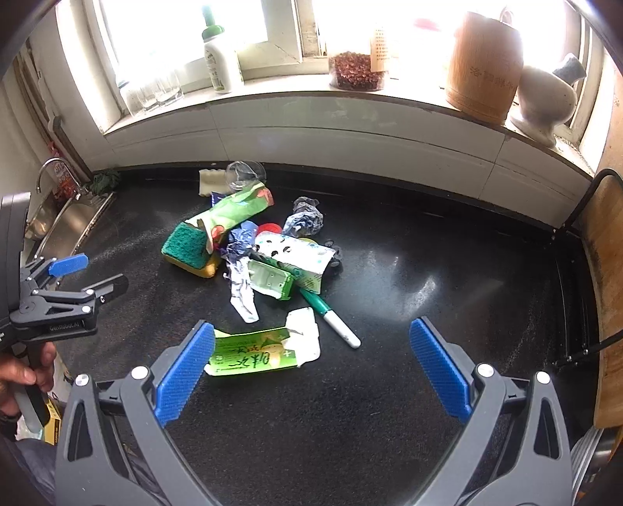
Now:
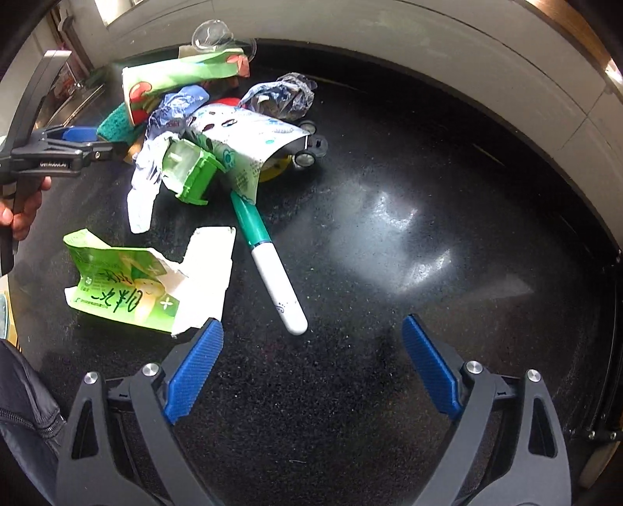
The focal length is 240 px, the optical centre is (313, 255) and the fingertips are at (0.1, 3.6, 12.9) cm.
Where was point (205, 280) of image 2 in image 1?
[305, 336]
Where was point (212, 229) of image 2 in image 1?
[298, 310]
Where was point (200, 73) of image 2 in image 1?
[247, 211]
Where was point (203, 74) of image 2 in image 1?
[250, 212]
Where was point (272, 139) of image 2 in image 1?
[320, 259]
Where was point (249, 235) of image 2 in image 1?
[320, 309]
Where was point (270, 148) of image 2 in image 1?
[321, 265]
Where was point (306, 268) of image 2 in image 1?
[350, 317]
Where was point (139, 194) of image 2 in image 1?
[242, 299]
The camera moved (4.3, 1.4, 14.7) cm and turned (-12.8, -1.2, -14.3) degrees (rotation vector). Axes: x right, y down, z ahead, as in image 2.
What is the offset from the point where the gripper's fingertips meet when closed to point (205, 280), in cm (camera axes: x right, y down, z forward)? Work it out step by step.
In image 1: (305, 336)
Lens distortion: small
With the camera's turn undone = (305, 336) rotated by (12.8, 1.2, 14.3) degrees = (298, 276)
Shift in x = 298 − 205 = 93 px
Pixels from centre = 298 − 313 = -15 px
Depth = (focal length × move right − pixels from centre × move ahead) ÷ shift = (240 × 4.3 − (-15) × 14.7) ÷ 93 = (1032 − (-220.5)) ÷ 93 = 1252.5 ÷ 93 = 13.5 cm
Right of the camera ≈ -6.5 cm
Down from the camera ≈ 1.5 cm
Offset = (right, down, depth) − fingertips = (-6.5, 1.5, 13.5) − (0.1, 3.6, 12.9) = (-6.6, -2.1, 0.6) cm
If I closed now, would that point be between the fingertips? no
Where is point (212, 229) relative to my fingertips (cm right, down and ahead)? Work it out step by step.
In image 1: (298, 310)
Lens distortion: small
With the camera's turn undone = (298, 310) rotated by (12.8, 1.2, 14.3) degrees = (297, 251)
Shift in x = 297 − 212 = 85 px
Pixels from centre = 297 − 313 = -16 px
Depth = (focal length × move right − pixels from centre × move ahead) ÷ shift = (240 × 4.3 − (-16) × 14.7) ÷ 85 = (1032 − (-235.2)) ÷ 85 = 1267.2 ÷ 85 = 14.9 cm
Right of the camera ≈ -6.6 cm
Down from the camera ≈ -1.7 cm
Offset = (right, down, depth) − fingertips = (-6.6, -1.7, 14.9) − (0.1, 3.6, 12.9) = (-6.7, -5.3, 2.0) cm
If I closed now, would that point be between the fingertips? no
